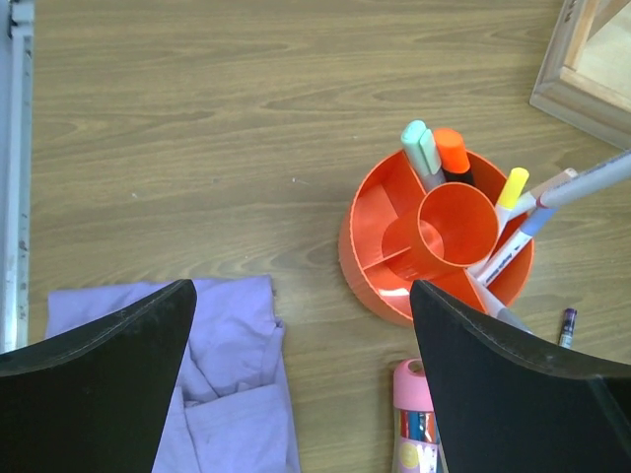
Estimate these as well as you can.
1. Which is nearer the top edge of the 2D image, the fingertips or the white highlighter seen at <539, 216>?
The white highlighter seen at <539, 216> is closer to the top edge than the fingertips.
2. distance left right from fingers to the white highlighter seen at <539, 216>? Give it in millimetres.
Should be 175 mm to the right.
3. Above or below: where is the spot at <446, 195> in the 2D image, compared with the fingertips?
In the 2D image, the spot at <446, 195> is above the fingertips.
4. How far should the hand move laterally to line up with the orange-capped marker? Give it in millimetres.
Close to 105 mm to the right.
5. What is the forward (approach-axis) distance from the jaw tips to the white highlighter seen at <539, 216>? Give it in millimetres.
Close to 120 mm.
